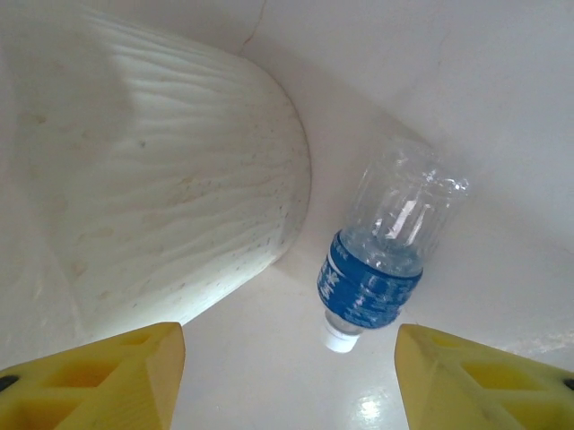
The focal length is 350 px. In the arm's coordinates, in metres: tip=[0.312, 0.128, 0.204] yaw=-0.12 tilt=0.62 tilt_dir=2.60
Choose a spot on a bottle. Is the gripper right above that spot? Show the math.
Bottle: pixel (380, 261)
Going straight down, the gripper lands at: (437, 212)
Error right in the image ~ -0.022 m
Error up in the image ~ -0.026 m
Image right, in the arm's axes = (cos(yaw), sin(yaw)) = (cos(-0.12), sin(-0.12)) = (0.993, -0.120)
Image up, in the arm's axes = (-sin(yaw), cos(yaw)) = (0.120, 0.993)
Move = error right * image right + error up * image up = -0.022 * (0.993, -0.120) + (-0.026) * (0.120, 0.993) = (-0.025, -0.023) m
New position = tip + move = (0.312, 0.128) + (-0.025, -0.023) = (0.287, 0.105) m
Length of the move = sqrt((-0.025)**2 + (-0.023)**2) = 0.034 m
Lined up (within 0.02 m)? 0.034 >= 0.02, so no
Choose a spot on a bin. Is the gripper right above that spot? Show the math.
Bin: pixel (153, 180)
Going straight down, the gripper lands at: (437, 212)
Error right in the image ~ -0.099 m
Error up in the image ~ 0.032 m
Image right, in the arm's axes = (cos(yaw), sin(yaw)) = (cos(-0.12), sin(-0.12)) = (0.993, -0.120)
Image up, in the arm's axes = (-sin(yaw), cos(yaw)) = (0.120, 0.993)
Move = error right * image right + error up * image up = -0.099 * (0.993, -0.120) + 0.032 * (0.120, 0.993) = (-0.094, 0.044) m
New position = tip + move = (0.312, 0.128) + (-0.094, 0.044) = (0.218, 0.172) m
Length of the move = sqrt((-0.094)**2 + 0.044**2) = 0.104 m
Lined up (within 0.02 m)? 0.104 >= 0.02, so no
